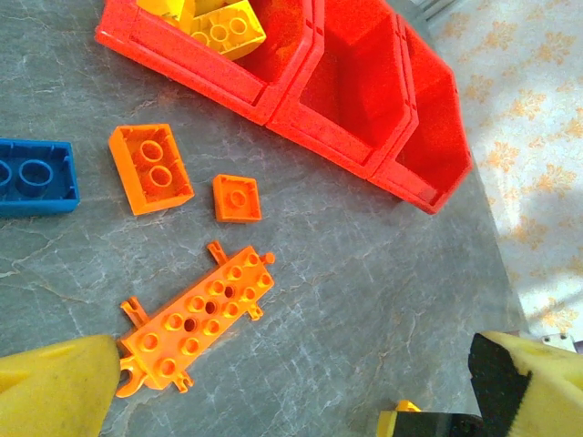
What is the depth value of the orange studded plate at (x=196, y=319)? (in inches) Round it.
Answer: Approximately 8 inches.
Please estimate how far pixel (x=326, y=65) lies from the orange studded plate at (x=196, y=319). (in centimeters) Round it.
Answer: approx 31 centimeters
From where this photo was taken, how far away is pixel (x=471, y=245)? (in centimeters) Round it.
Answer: Depth: 52 centimeters.
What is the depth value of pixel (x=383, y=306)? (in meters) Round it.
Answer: It's about 0.35 meters away.
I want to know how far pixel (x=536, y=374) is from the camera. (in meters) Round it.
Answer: 0.07 meters.
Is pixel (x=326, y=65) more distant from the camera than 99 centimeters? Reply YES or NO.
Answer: NO.
